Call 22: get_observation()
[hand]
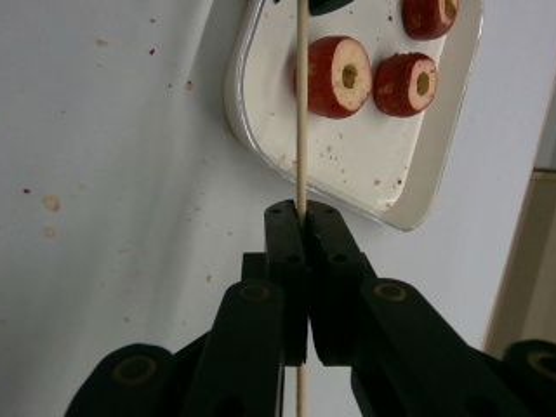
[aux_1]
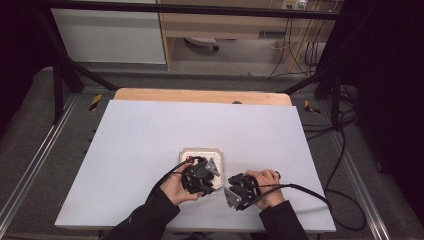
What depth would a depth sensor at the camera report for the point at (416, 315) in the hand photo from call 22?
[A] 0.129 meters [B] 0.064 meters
[B] 0.064 meters
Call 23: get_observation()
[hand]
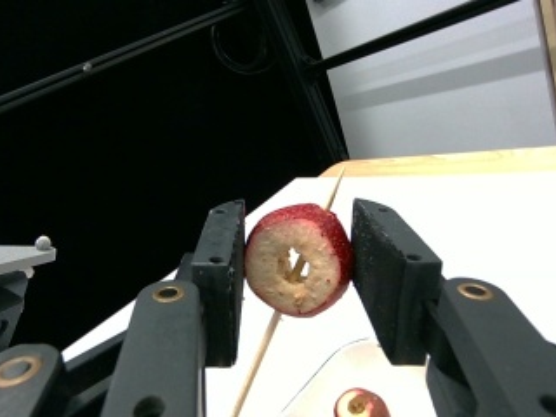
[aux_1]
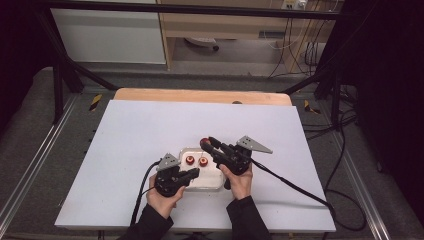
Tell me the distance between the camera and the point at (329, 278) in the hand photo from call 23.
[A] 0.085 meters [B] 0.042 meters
[A] 0.085 meters
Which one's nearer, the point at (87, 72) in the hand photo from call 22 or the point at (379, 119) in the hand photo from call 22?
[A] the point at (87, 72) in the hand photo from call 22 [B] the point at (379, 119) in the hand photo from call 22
[A] the point at (87, 72) in the hand photo from call 22
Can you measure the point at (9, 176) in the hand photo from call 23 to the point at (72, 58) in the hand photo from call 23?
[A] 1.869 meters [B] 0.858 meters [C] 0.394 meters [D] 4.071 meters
[C] 0.394 meters
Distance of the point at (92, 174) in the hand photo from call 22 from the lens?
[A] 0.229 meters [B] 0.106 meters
[B] 0.106 meters
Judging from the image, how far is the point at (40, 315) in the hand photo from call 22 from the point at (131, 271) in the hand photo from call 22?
0.027 meters
